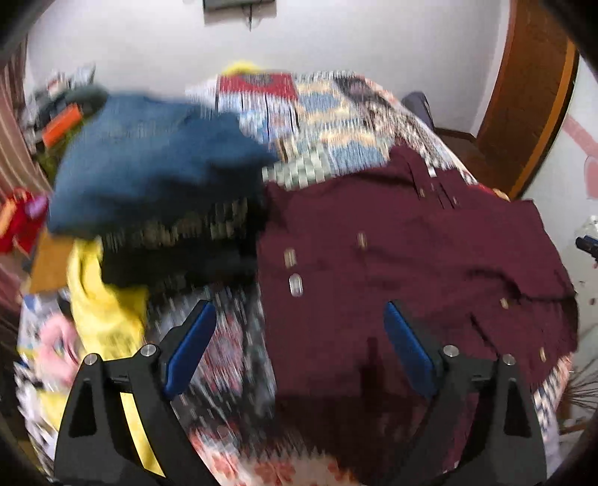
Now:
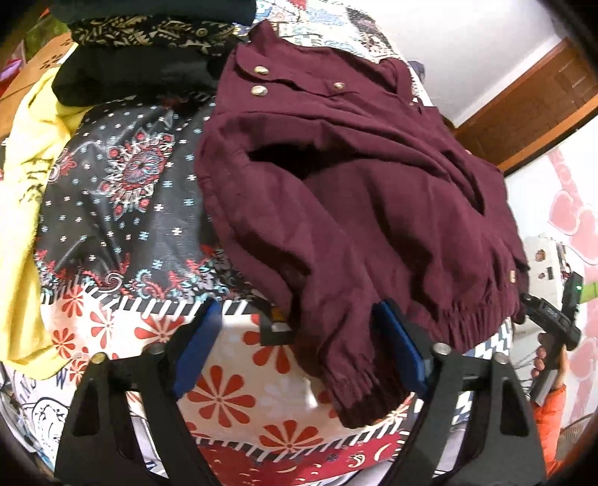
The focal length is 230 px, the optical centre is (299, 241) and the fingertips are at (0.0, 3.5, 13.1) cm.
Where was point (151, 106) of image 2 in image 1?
[204, 287]
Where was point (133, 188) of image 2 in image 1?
[219, 369]
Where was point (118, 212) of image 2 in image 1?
[214, 390]
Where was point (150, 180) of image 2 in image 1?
[231, 364]
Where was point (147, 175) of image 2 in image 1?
[227, 359]
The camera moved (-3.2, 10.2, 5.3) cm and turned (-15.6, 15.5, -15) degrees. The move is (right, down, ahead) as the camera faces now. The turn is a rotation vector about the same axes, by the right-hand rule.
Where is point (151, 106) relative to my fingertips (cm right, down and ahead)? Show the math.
Same point in image 1: (204, 287)
Lens distortion: too large to triangulate
Estimated depth ~ 18.6 cm
Right of the camera ~ -16.7 cm
Down from the camera ~ -15.2 cm
Offset = (right, down, depth) - fingertips = (-16.7, -15.2, 18.6) - (0.0, 3.5, 13.1) = (-16.7, -18.7, 5.5) cm
Between the fingers? no
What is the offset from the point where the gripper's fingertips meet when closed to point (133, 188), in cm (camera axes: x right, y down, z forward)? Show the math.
Same point in image 1: (219, 369)
Lens distortion: too large to triangulate
Estimated depth ~ 16.6 cm
Right of the camera ~ -15.2 cm
Down from the camera ~ -4.8 cm
Offset = (right, down, depth) - fingertips = (-15.2, -4.8, 16.6) - (0.0, 3.5, 13.1) = (-15.2, -8.3, 3.5) cm
Between the fingers? no
